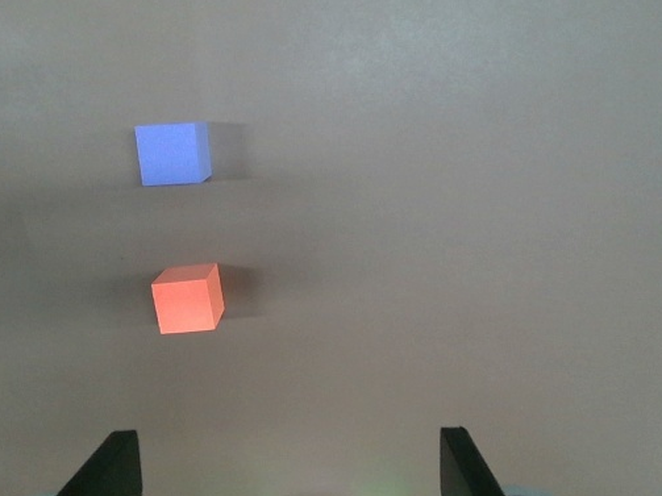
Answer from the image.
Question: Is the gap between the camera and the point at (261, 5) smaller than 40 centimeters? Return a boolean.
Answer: False

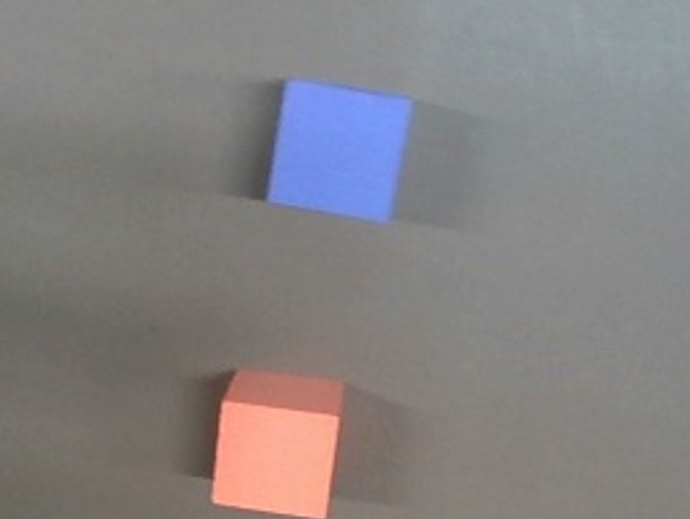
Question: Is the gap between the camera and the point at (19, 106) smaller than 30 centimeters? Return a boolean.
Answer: False

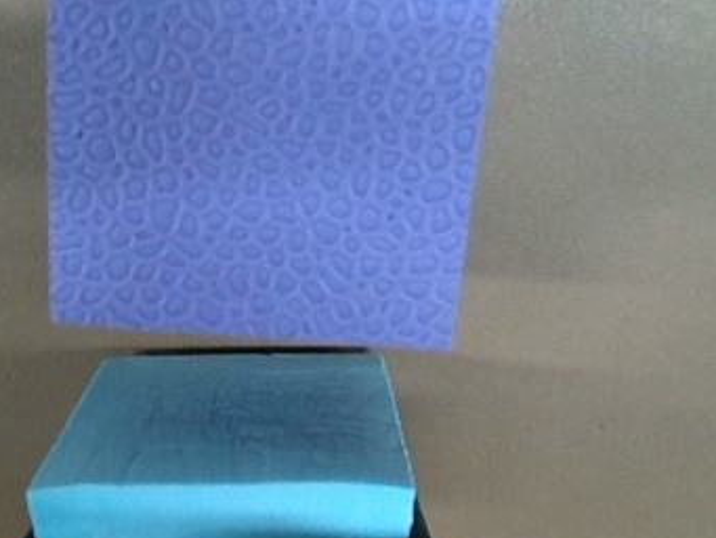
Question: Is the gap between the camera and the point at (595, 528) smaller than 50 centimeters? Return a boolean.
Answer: True

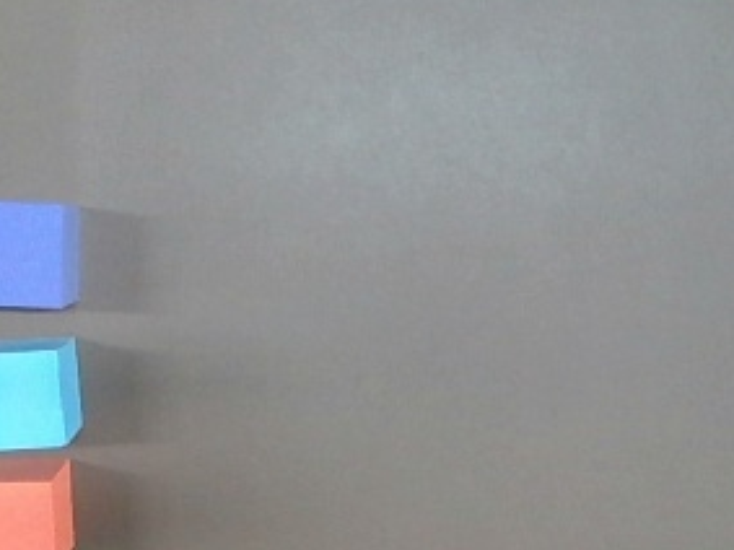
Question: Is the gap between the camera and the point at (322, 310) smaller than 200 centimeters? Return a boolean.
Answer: True

